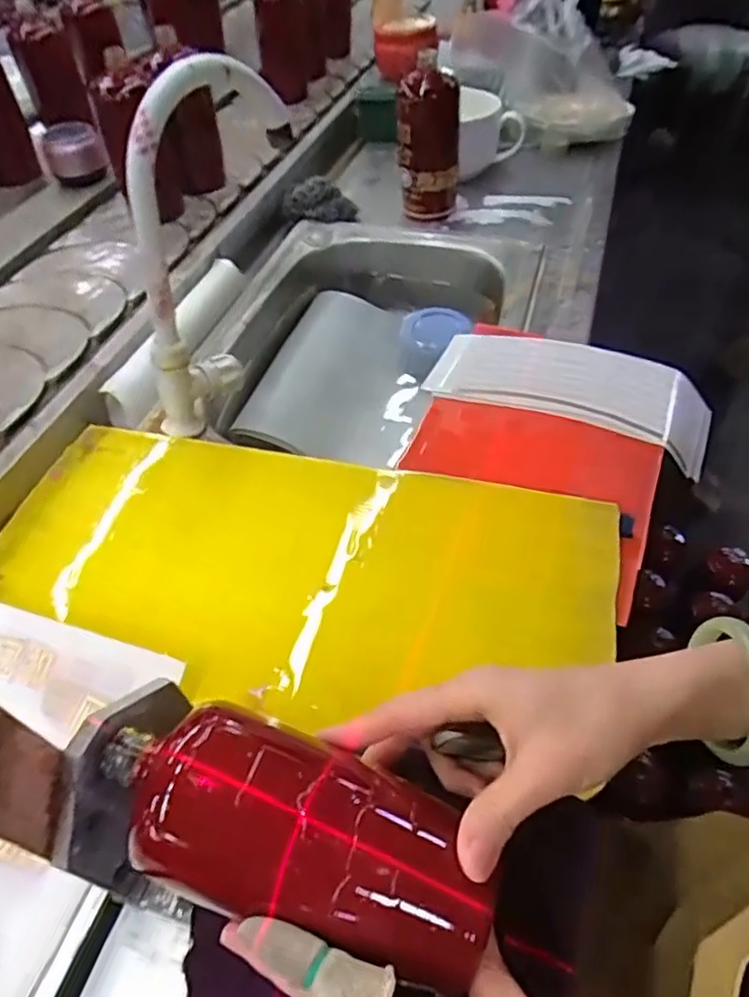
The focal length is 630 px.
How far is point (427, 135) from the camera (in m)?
0.804
